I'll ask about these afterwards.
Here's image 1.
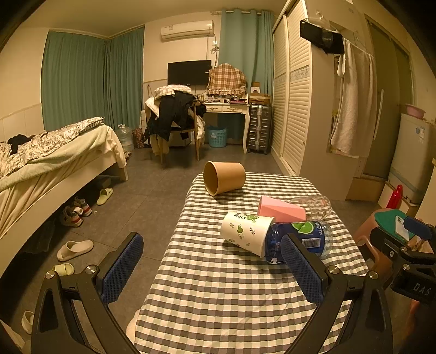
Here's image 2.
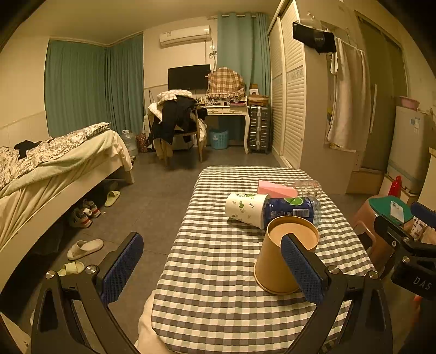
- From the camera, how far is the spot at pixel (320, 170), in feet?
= 4.1
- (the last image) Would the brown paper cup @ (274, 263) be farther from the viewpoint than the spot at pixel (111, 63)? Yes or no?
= no
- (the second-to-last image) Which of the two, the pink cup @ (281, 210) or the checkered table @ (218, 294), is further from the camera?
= pink cup
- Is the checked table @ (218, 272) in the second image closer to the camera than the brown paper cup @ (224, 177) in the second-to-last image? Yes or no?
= yes
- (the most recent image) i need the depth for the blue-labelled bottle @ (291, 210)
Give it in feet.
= 0.9
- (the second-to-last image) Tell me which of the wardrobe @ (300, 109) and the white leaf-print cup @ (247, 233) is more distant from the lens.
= wardrobe
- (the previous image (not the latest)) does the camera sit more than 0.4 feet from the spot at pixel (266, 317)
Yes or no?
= yes
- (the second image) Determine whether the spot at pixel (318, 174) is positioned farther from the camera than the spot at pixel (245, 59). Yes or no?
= no
